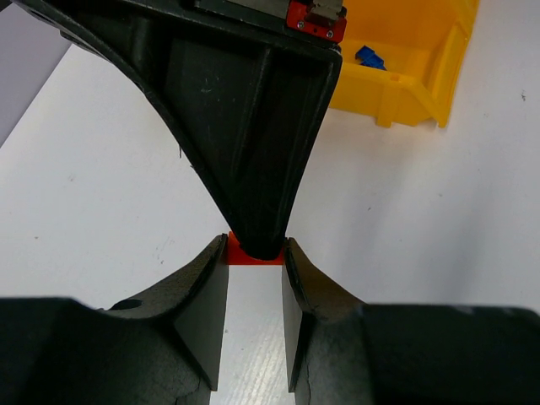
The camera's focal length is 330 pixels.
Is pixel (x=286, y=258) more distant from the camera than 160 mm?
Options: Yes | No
No
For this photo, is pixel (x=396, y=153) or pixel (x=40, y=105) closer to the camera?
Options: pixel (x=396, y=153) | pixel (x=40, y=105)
pixel (x=396, y=153)
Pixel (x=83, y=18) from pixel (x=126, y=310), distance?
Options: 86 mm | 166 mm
86 mm
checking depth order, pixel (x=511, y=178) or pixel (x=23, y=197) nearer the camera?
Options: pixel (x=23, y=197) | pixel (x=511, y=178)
pixel (x=511, y=178)
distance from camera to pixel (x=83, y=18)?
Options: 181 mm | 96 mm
96 mm
